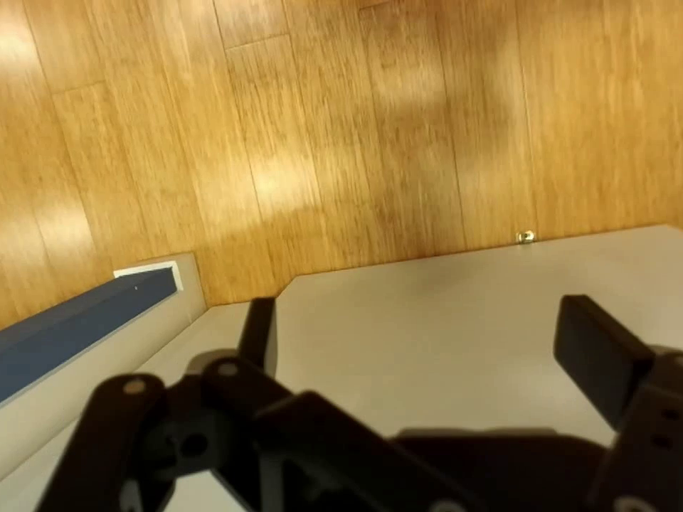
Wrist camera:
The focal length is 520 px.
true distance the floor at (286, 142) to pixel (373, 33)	0.280 m
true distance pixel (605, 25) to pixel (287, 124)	0.630 m
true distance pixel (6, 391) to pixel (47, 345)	0.106 m
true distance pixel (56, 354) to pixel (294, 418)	0.796 m
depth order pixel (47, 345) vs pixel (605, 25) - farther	Pixel (605, 25)
